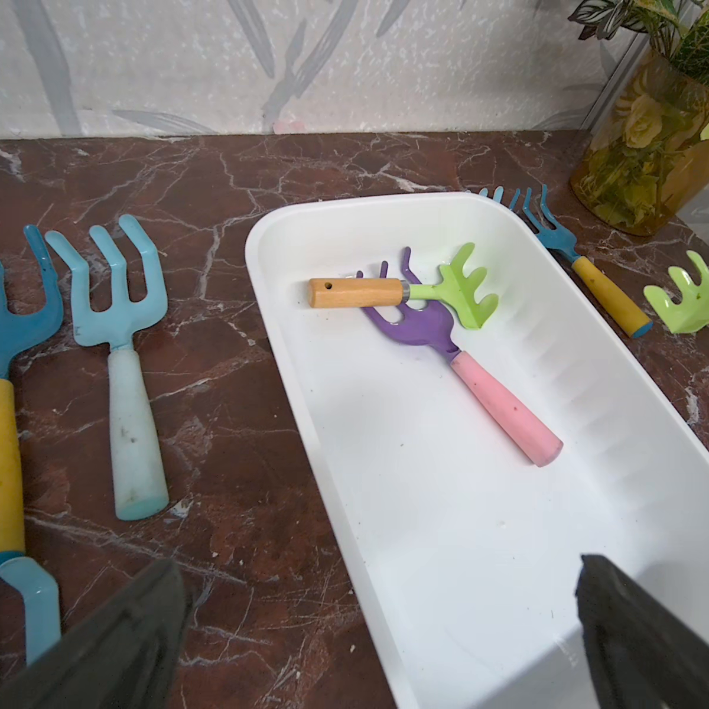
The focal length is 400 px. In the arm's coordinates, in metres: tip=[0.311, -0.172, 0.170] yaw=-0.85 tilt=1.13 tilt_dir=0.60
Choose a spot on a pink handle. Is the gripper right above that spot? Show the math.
Pink handle: at (501, 398)
Spot straight below the gripper: (309, 632)
Offset right in the picture ≈ 0.131 m
Offset up in the picture ≈ 0.142 m
Picture right, in the arm's axes = (cos(yaw), sin(yaw)) = (cos(-0.85), sin(-0.85)) = (0.660, -0.751)
Picture up, in the arm's axes = (-sin(yaw), cos(yaw)) = (0.751, 0.660)
Move = offset right × picture right + offset up × picture up = 0.131 × (0.660, -0.751) + 0.142 × (0.751, 0.660) = (0.193, -0.005) m
Goal = tip + move = (0.311, -0.172) + (0.193, -0.005) = (0.504, -0.177) m
Length of the move = √(0.193² + (-0.005)²) = 0.193 m
Lined up (within 0.02 m)? 0.193 ≥ 0.02, so no
